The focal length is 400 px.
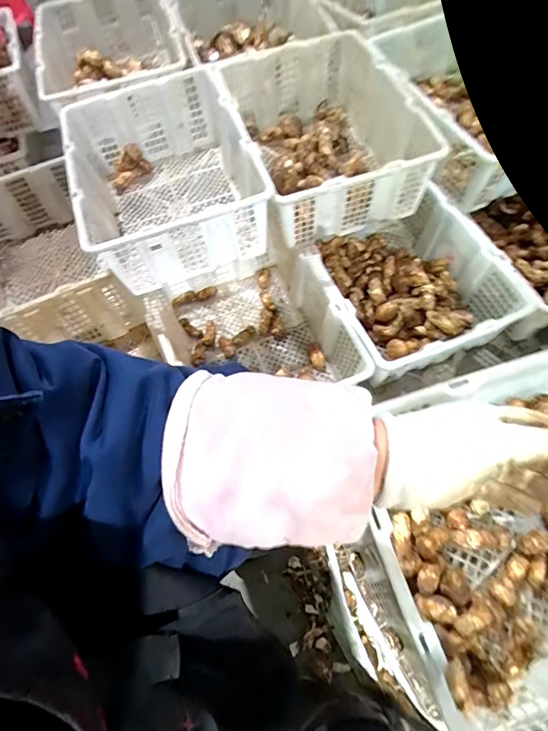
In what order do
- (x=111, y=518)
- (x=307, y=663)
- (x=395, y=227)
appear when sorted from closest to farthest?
1. (x=111, y=518)
2. (x=307, y=663)
3. (x=395, y=227)

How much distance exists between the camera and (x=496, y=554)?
1.750ft

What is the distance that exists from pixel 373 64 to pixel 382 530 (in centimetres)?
96.6

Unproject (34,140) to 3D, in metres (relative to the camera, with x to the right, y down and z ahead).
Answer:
(-0.764, -0.718, 1.281)

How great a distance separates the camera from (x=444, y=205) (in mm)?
939

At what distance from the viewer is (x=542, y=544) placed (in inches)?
19.78

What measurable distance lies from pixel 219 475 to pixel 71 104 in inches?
41.61

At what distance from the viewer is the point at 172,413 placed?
0.878 feet

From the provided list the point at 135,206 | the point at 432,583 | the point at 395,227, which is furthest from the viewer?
the point at 395,227

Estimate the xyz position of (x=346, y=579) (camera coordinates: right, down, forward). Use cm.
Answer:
(13.3, 39.3, 73.6)

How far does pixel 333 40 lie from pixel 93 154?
0.678 meters

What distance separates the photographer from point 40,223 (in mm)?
1179

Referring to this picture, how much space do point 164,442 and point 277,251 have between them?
89.3cm

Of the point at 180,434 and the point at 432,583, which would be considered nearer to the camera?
the point at 180,434

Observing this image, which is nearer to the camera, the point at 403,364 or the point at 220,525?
the point at 220,525

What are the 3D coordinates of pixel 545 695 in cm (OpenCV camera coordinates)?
(29.6, 36.0, 43.7)

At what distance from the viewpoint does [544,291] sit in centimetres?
87.0

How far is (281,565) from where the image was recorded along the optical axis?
75.5cm

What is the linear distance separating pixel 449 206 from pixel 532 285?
0.854ft

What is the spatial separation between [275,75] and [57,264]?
2.503 feet

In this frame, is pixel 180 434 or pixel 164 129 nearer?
pixel 180 434

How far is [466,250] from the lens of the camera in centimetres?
93.3

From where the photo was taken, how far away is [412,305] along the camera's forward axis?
0.897 meters
